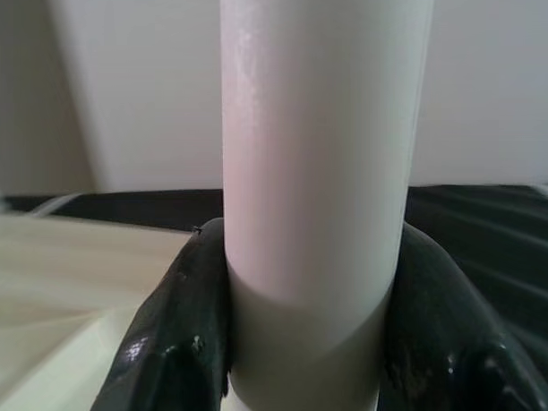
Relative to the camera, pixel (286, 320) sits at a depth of 64 mm.
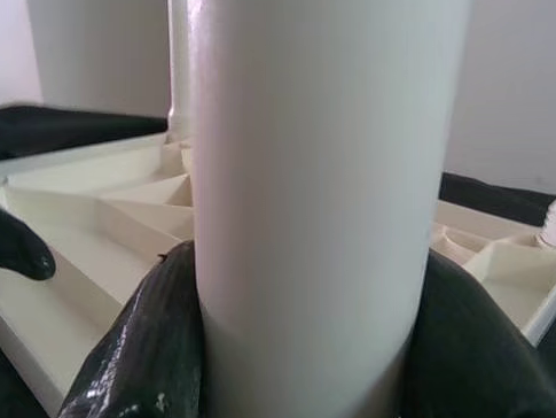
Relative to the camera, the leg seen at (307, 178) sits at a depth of 57 mm.
